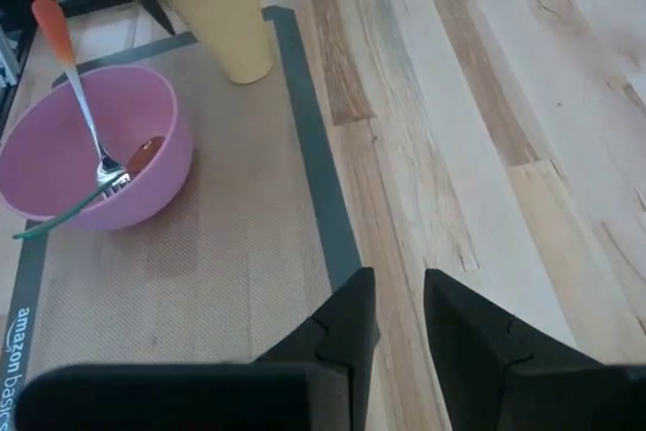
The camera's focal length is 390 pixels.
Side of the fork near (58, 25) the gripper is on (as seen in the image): right
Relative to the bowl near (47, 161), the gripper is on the right.
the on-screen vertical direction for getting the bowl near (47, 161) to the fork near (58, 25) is up
